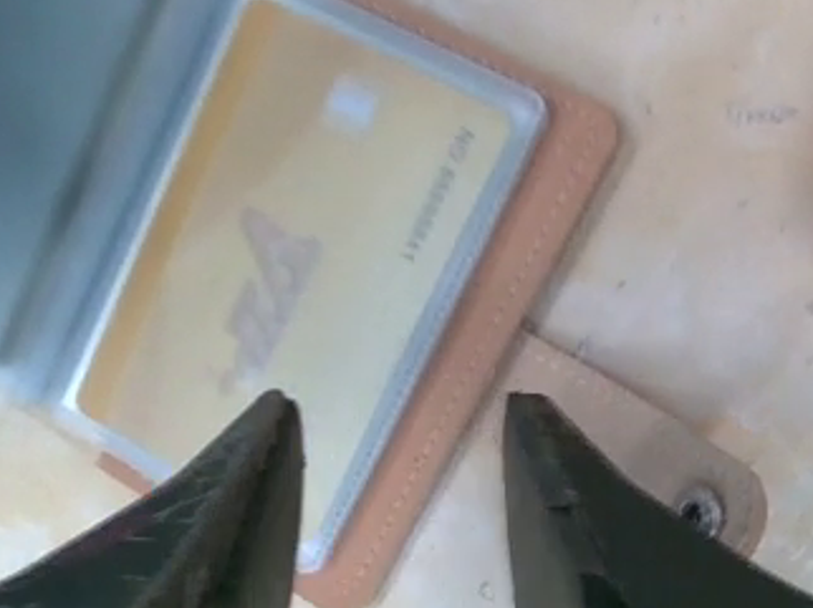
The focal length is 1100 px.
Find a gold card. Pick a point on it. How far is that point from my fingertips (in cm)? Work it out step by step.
Where the fingertips would meet: pixel (405, 415), depth ≈ 14.9 cm
Gold card: pixel (304, 245), depth ≈ 19.5 cm
Forward = object depth - fingertip depth = 19.5 - 14.9 = 4.6 cm
Right of the fingertips ≈ -1.9 cm
Down from the fingertips ≈ -2.4 cm
Distance = sqrt(forward^2 + right^2 + down^2) = sqrt(4.6^2 + (-1.9)^2 + (-2.4)^2) = 5.5 cm
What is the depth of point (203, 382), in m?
0.201
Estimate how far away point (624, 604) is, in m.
0.079
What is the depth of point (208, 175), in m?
0.199
